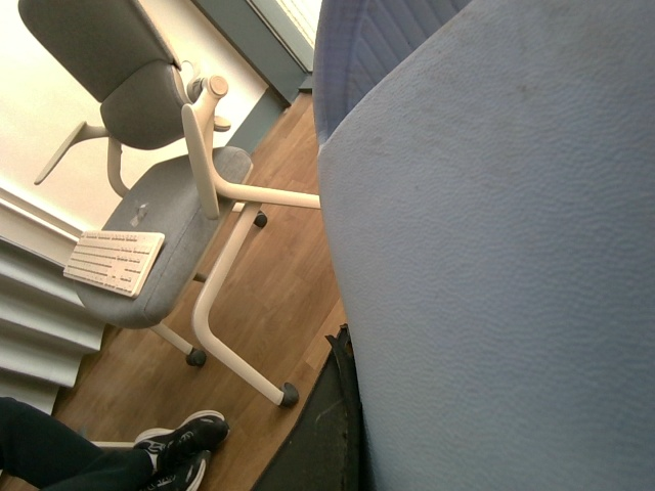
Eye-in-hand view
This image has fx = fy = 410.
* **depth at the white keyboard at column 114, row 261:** 81.9 centimetres
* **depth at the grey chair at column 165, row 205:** 84.6 centimetres
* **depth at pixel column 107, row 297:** 81.7 centimetres
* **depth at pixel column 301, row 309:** 112.8 centimetres
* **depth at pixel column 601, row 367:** 8.0 centimetres
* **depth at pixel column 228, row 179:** 85.7 centimetres
